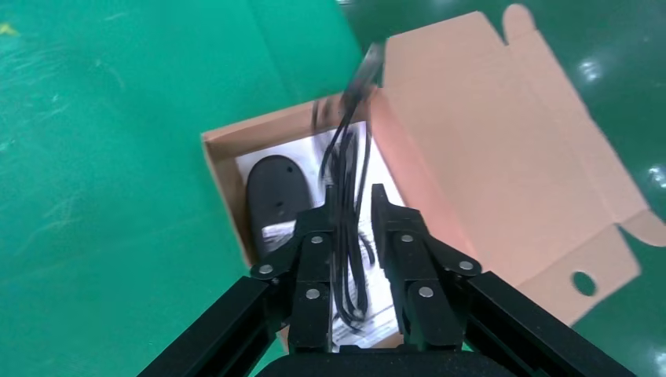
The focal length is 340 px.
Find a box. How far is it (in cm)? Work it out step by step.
Location: (512, 177)
Edge pixels: (417, 29), (593, 305)
Size in the image = √((593 - 417)² + (305 - 29)²) = 327 px
Physical size ≈ 33.5 cm
Depth = focal length × physical size / size in the image = 340 × 33.5 / 327 = 34.8 cm
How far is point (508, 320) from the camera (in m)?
0.081
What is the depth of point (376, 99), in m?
0.357
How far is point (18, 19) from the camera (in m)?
0.323
